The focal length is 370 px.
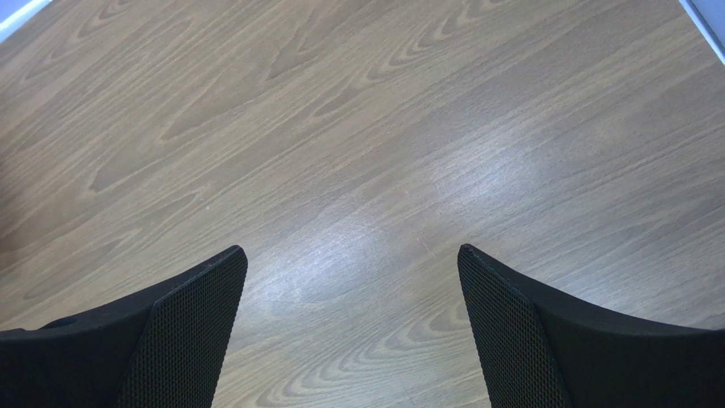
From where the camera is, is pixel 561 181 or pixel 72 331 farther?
pixel 561 181

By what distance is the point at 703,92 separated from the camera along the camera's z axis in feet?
0.85

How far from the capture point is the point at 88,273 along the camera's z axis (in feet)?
1.32

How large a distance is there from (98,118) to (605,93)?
19.60 inches

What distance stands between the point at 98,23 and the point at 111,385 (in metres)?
0.49

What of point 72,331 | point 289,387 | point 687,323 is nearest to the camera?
point 72,331

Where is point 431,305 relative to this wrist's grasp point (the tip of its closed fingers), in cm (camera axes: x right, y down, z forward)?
(6.0, 6.1, 15.2)

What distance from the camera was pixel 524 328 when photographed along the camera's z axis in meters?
0.09

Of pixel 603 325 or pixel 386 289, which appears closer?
pixel 603 325

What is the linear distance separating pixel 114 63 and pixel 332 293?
0.35 m

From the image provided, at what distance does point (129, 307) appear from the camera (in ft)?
0.28

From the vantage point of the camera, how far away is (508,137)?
0.960 ft

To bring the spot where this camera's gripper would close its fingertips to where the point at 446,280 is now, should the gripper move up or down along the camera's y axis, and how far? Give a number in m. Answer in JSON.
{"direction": "down", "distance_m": 0.040}

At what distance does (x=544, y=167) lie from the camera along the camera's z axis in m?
0.28

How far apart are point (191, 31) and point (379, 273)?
1.034ft

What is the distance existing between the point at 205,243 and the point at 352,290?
6.13 inches

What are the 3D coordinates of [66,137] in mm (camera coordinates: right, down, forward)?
(-342, -79, 422)

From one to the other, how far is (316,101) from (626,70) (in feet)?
0.81

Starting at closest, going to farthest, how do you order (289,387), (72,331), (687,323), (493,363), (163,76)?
(72,331) < (493,363) < (687,323) < (289,387) < (163,76)

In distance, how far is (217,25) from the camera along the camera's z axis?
37.4 cm

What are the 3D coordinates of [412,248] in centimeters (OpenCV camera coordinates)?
(4.1, 3.5, 30.8)

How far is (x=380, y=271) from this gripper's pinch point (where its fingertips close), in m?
0.17

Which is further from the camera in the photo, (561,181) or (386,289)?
(386,289)

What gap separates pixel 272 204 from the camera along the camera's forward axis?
1.135 feet

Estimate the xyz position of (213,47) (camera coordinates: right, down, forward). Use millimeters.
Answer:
(-152, -162, 374)

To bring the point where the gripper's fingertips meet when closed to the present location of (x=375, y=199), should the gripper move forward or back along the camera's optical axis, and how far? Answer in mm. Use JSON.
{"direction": "forward", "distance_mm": 170}

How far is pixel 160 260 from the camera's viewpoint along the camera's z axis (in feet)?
1.24
